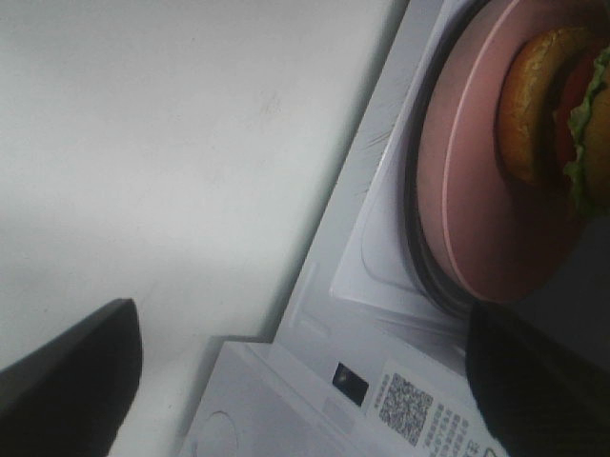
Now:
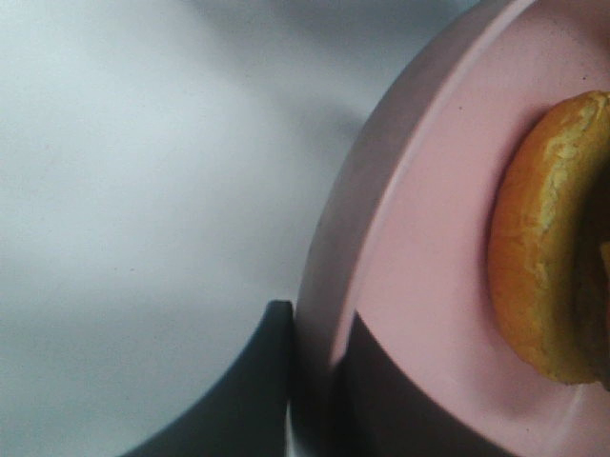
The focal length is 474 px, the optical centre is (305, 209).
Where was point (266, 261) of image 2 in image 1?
[31, 256]
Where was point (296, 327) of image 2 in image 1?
on the gripper
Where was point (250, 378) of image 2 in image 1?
on the gripper
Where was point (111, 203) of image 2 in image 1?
out of view
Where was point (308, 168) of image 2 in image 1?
[79, 136]
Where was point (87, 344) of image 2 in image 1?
out of view
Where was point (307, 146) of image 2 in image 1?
[72, 108]
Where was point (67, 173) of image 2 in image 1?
out of view
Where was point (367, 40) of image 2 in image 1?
out of view
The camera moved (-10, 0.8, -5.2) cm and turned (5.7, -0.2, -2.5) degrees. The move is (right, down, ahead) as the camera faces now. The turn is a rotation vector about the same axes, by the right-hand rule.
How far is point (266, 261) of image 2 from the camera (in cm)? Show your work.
Same point in image 1: (31, 256)
Lens distortion: small
Corrected for the turn = (31, 256) rotated by (-5.7, 0.2, 2.5) degrees = (27, 292)
Disparity in x = 27 − 266 = -239 px
Pixels from centre = 27 − 305 = -278 px
Depth = (focal length × move right − pixels from centre × move ahead) / disparity = (474 × (-10) − (-278) × (-5.2)) / (-239) = (-4740 − 1445.6) / (-239) = -6185.6 / (-239) = 25.9 cm
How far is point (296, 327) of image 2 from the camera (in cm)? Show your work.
Same point in image 1: it moves with the camera, so can't triangulate
Estimated depth ≈ 9.6 cm
